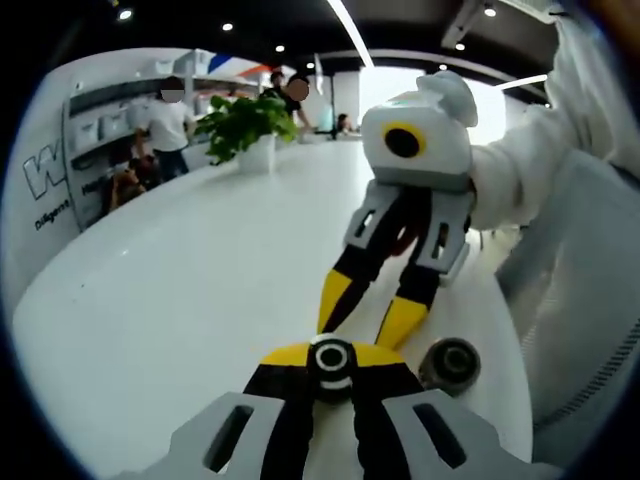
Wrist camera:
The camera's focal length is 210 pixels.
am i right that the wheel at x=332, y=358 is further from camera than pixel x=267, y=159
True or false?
False.
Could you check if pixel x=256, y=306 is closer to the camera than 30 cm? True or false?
True.
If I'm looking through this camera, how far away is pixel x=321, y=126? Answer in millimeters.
1829
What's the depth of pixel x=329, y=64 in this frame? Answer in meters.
3.74
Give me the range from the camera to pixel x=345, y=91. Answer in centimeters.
404
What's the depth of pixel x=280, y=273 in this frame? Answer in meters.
0.22
